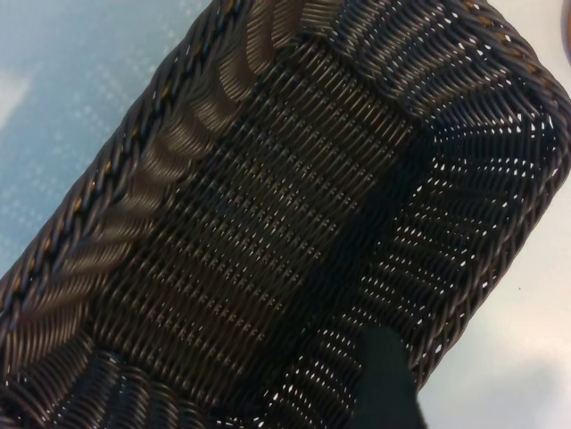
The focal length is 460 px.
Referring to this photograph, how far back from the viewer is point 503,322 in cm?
34.9

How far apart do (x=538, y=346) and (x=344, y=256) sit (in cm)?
19.1

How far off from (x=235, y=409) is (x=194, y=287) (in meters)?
0.080

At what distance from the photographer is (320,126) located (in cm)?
27.1

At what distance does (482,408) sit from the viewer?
1.170ft

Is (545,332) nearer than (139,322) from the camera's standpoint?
No

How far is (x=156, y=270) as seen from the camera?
258mm

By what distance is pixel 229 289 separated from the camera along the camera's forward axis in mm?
270

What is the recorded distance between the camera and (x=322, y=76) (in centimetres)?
26.6

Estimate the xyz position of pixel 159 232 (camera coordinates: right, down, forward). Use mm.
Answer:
(-72, 16, 254)

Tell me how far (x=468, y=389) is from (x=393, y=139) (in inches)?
8.04

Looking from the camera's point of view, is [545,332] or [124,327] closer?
[124,327]

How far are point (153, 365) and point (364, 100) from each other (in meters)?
0.195

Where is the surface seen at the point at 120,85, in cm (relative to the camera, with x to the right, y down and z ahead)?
(-9.9, -6.9, 27.2)

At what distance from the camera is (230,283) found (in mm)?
270

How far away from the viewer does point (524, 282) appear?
344 millimetres

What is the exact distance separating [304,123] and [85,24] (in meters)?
0.135

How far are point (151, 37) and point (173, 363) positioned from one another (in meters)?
0.189

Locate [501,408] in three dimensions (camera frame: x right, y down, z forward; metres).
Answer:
(0.163, 0.158, 0.361)

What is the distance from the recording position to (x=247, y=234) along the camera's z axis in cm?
26.9
